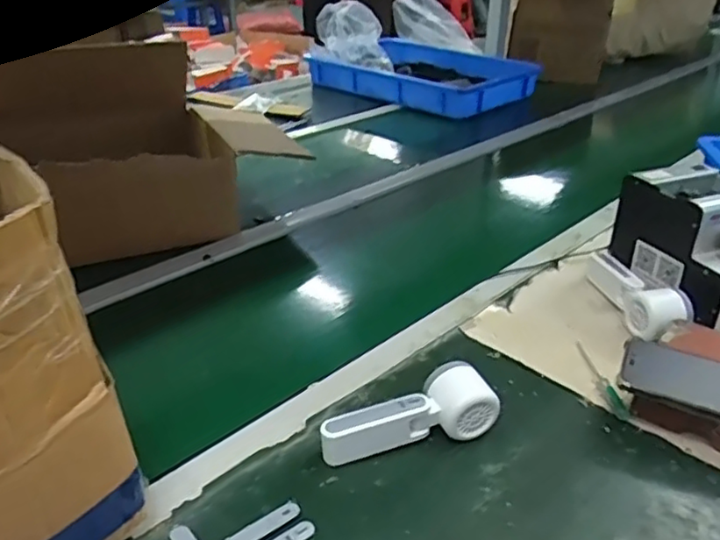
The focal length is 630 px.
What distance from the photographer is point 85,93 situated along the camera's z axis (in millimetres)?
1064

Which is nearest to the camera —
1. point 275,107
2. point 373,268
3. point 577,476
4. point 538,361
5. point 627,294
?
point 577,476

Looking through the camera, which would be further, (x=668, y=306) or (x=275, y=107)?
(x=275, y=107)

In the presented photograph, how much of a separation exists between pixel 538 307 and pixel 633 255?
151 mm

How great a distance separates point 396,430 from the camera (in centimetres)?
57.8

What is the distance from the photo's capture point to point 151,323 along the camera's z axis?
1212 millimetres

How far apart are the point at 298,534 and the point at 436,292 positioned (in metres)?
1.81

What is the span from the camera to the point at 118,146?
1.12m

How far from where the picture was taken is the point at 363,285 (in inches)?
97.76

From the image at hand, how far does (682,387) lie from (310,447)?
356 millimetres

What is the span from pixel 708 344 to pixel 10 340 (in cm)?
62.9

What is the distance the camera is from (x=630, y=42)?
1921 mm

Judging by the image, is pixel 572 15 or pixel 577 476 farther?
pixel 572 15

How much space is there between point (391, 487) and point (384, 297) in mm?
1901

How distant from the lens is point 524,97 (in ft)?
5.29

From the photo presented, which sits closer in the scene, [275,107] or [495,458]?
[495,458]

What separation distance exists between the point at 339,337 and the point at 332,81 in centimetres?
122.6

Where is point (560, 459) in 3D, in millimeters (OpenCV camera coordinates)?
(186, 176, 587)

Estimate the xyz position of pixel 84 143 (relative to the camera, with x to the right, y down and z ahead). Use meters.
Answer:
(-0.483, -0.222, 1.108)

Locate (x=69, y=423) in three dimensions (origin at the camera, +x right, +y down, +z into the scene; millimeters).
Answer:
(-187, 99, 406)

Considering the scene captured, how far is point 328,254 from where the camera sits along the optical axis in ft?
8.15

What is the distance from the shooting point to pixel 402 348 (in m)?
0.74

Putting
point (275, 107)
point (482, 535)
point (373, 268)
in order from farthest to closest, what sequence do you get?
point (373, 268) → point (275, 107) → point (482, 535)
